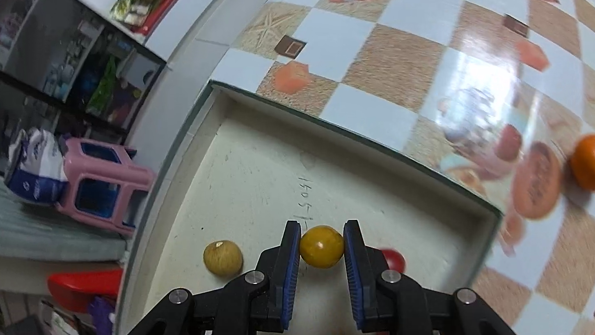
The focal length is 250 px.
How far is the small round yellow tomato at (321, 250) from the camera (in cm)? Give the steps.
True size ≈ 2.0 cm
Endpoints: (321, 225), (321, 269)
Size in the image = 269 - 225 = 44 px
Distance = focal length * true size / size in the image = 250 * 2.0 / 44 = 11.4 cm
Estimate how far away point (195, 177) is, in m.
0.194
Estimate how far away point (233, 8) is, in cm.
114.0
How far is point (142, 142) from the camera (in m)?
1.113
